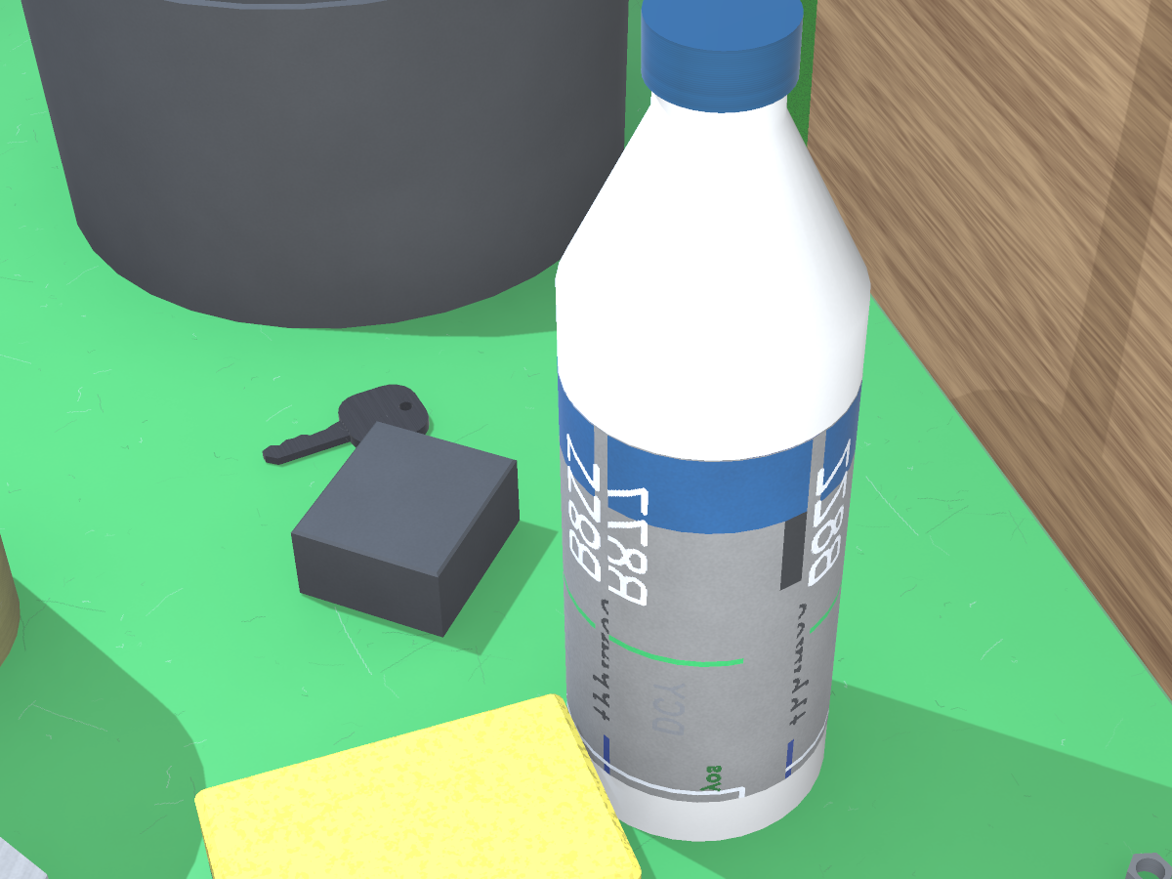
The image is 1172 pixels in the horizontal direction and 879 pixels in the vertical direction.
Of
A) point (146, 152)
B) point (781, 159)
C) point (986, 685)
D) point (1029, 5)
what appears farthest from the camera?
point (1029, 5)

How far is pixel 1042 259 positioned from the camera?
0.987 m

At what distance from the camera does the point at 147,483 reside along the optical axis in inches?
22.97

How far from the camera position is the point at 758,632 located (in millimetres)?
439

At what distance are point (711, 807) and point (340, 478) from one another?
14.3cm

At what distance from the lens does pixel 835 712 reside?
20.28 inches

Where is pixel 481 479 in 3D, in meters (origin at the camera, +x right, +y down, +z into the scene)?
(-0.028, 0.011, 0.547)

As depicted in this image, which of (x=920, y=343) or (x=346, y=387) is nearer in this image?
(x=346, y=387)

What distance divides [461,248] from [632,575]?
222mm

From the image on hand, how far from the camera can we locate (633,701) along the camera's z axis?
1.503 ft

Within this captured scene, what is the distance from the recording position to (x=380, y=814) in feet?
1.494

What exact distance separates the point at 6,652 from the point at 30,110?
274mm

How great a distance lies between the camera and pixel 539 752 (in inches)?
18.43

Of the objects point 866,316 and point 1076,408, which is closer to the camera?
point 866,316

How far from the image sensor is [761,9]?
37.3cm

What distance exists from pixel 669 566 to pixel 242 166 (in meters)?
0.236

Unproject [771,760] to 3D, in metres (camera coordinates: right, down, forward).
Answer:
(0.043, 0.075, 0.471)
